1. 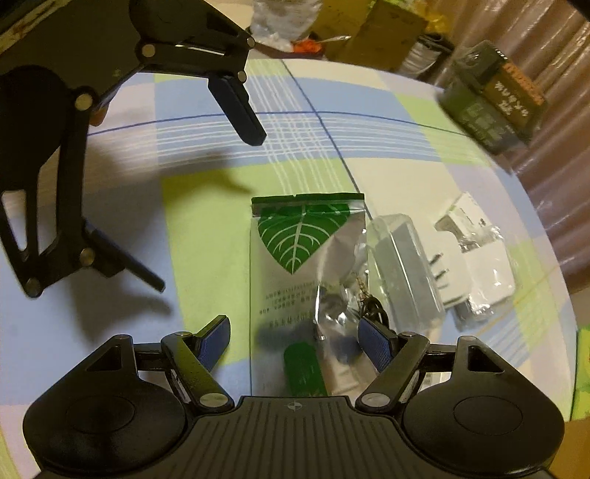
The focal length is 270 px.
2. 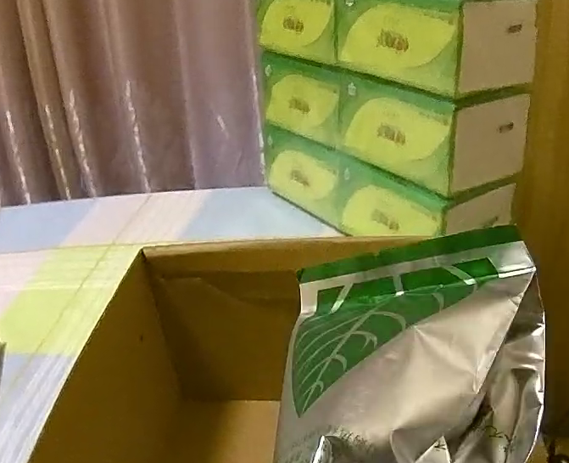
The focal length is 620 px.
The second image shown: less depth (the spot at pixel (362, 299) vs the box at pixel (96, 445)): The spot at pixel (362, 299).
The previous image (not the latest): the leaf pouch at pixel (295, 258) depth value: 5.8 in.
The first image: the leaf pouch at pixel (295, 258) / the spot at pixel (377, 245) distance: 2.8 in.
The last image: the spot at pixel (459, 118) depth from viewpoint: 17.9 in.
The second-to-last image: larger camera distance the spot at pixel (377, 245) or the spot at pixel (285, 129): The spot at pixel (285, 129).
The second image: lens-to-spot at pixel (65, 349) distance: 20.5 in.
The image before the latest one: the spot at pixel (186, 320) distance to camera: 6.2 in.
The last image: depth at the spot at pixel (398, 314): 5.5 in.
